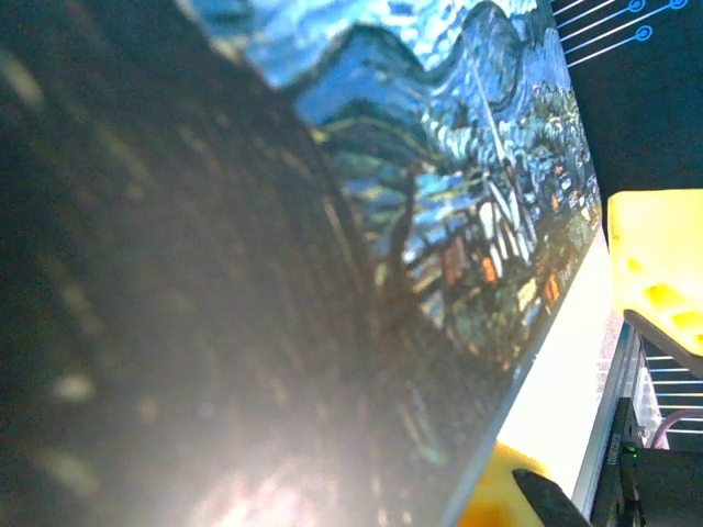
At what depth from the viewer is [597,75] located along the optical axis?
22.71 inches

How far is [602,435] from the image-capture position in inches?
13.76

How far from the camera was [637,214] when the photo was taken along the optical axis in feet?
0.39

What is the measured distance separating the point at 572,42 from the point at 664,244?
1.952ft

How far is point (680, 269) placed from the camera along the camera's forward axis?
0.12m

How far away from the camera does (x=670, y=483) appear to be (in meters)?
0.32

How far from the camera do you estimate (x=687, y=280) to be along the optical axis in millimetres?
117

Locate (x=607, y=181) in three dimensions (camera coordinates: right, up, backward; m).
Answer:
(0.360, 0.114, -0.595)

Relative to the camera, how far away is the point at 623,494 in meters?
0.33

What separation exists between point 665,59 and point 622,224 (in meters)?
0.58

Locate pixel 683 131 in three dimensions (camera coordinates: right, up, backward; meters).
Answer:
(0.420, 0.166, -0.534)

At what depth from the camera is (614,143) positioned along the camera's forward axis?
1.906 feet

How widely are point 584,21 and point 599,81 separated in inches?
3.26

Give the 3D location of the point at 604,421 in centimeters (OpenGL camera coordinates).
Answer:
(21.6, -13.5, -36.2)

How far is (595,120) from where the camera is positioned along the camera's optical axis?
588 millimetres

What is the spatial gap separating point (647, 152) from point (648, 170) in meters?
0.03
